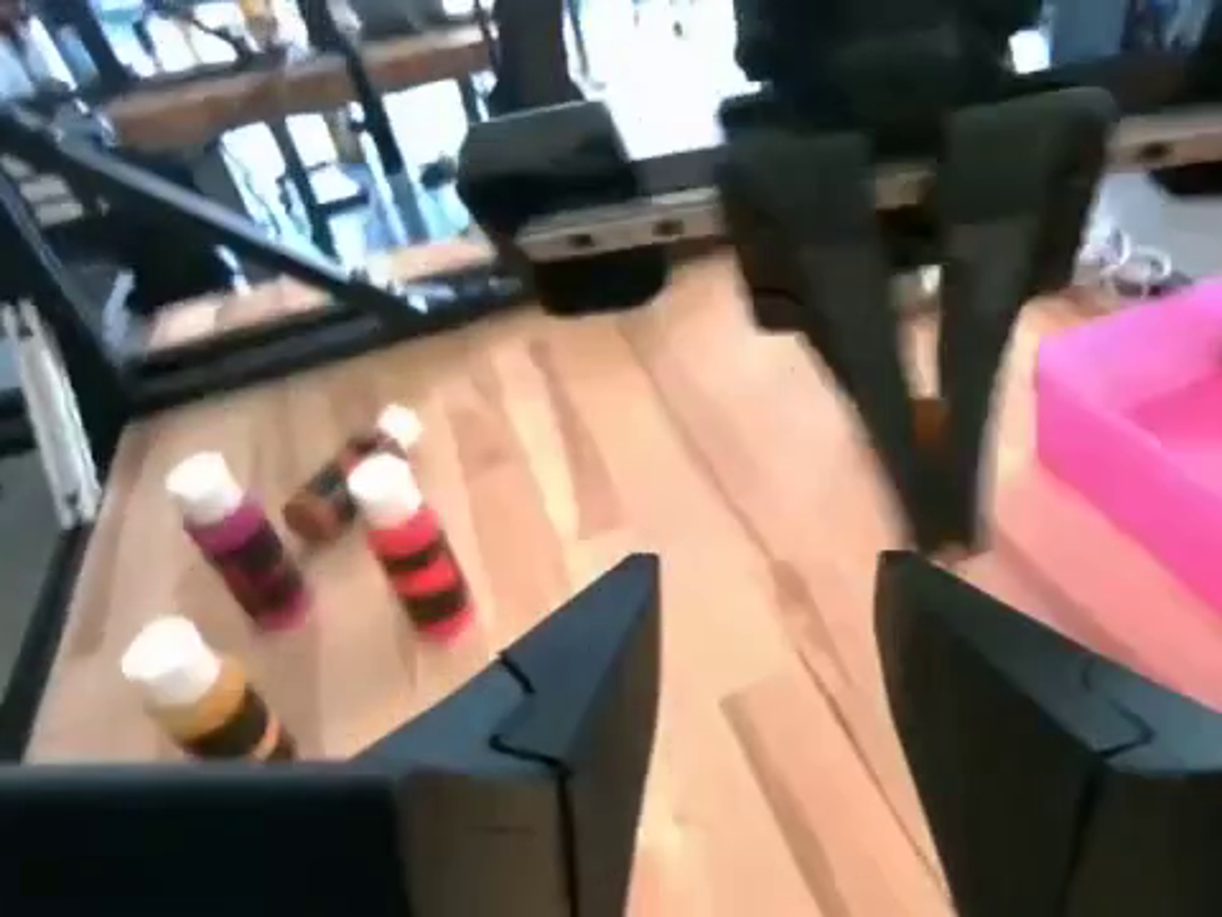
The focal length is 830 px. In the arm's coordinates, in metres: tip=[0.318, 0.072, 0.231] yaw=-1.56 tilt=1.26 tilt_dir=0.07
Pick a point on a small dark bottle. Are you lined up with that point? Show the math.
Small dark bottle: pixel (207, 704)
Spot straight below the gripper: below the image
Error right in the image ≈ -0.235 m
Error up in the image ≈ 0.113 m
Image right, in the arm's axes = (cos(yaw), sin(yaw)) = (cos(-1.56), sin(-1.56)) = (0.011, -1.000)
Image up, in the arm's axes = (-sin(yaw), cos(yaw)) = (1.000, 0.011)
Move = error right × image right + error up × image up = -0.235 × (0.011, -1.000) + 0.113 × (1.000, 0.011) = (0.110, 0.236) m
Target = tip + move = (0.318, 0.072) + (0.110, 0.236) = (0.428, 0.308) m
Length of the move = √(0.110² + 0.236²) = 0.260 m
Lined up (within 0.02 m)? 0.260 ≥ 0.02, so no
